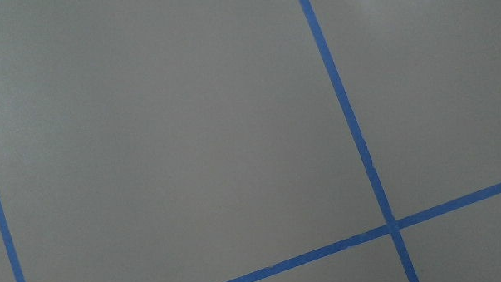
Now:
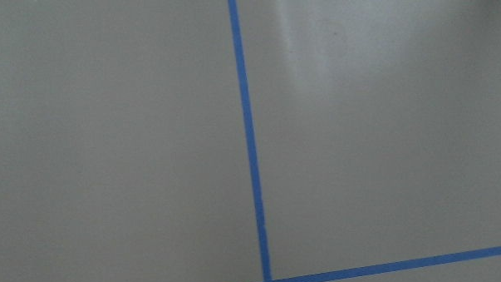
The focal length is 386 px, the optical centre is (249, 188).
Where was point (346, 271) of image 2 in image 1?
[474, 194]
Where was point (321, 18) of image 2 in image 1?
out of view
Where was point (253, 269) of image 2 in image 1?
[372, 213]
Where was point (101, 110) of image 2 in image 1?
[178, 88]
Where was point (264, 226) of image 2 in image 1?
[373, 166]
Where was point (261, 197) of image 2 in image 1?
[362, 137]
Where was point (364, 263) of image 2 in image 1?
[493, 181]
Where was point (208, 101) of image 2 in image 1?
[282, 50]
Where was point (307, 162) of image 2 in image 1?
[404, 88]
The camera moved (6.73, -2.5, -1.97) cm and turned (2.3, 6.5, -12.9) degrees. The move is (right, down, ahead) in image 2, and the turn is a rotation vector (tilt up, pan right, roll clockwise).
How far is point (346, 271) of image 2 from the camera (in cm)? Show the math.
In image 1: (474, 194)
Lens distortion: small
Corrected for the turn = (474, 194) rotated by (-2.3, -6.5, 12.9) degrees = (412, 251)
Shift in x = 412 - 346 = 66 px
Pixels from centre = 412 - 249 = 163 px
Depth = (focal length × move right - pixels from centre × move ahead) / shift = (386 × 6.73 - 163 × (-1.97)) / 66 = (2597.78 - (-321.11)) / 66 = 2918.89 / 66 = 44.2 cm
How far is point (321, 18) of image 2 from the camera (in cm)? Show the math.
In image 1: out of view, so can't triangulate
Estimated depth ≈ 47.0 cm
